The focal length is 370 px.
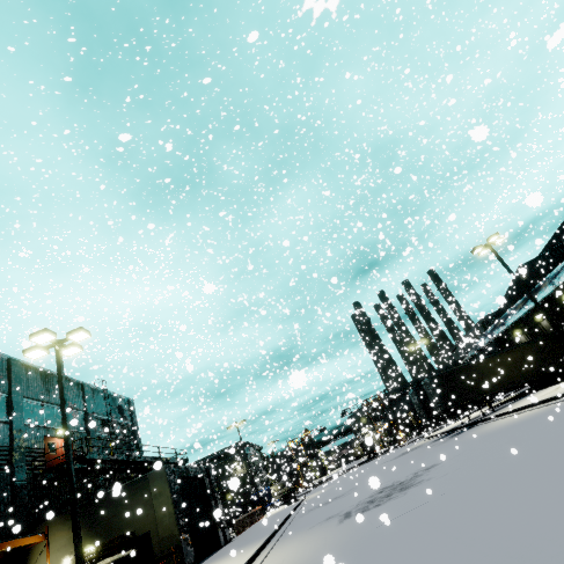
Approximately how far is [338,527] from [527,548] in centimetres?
951

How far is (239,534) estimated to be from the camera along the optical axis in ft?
93.7

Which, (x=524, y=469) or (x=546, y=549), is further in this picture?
(x=524, y=469)

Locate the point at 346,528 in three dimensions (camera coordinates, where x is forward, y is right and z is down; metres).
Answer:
(11.56, 2.01, 7.52)

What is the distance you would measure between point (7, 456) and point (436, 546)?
949 inches

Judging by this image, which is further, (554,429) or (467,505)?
(554,429)

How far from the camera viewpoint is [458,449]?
59.8 ft

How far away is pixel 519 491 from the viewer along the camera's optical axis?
22.4ft

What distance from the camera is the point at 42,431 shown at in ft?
81.6

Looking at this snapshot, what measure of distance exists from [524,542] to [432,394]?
27970mm

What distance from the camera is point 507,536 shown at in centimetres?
508

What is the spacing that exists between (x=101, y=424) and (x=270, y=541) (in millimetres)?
21238

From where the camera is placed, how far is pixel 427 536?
680 centimetres

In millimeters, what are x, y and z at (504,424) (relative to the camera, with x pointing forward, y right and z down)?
(19640, 11816, 7502)

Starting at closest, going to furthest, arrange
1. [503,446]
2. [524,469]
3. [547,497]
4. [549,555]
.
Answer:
[549,555] < [547,497] < [524,469] < [503,446]

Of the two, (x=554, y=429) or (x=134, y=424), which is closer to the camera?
(x=554, y=429)

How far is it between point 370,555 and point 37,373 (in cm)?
2689

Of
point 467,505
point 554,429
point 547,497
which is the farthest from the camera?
point 554,429

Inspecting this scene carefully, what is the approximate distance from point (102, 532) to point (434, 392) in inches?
943

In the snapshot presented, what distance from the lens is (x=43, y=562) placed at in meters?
19.3

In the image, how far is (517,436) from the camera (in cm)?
1359

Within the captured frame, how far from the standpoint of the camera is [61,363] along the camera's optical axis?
15133 millimetres

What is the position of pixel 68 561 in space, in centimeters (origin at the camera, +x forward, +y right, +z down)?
(1919, -1056, 1385)
